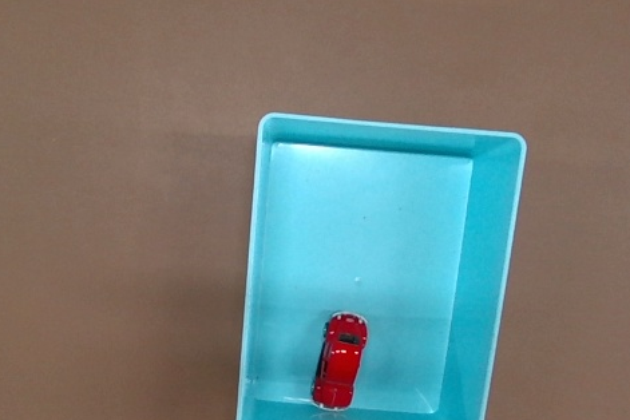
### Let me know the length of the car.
The estimated length of the car is 10.9 centimeters.

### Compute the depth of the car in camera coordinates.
The photo places the car at a depth of 56.5 centimeters.

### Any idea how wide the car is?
The breadth of the car is about 4.2 centimeters.

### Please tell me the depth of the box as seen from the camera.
The photo places the box at a depth of 57.5 centimeters.

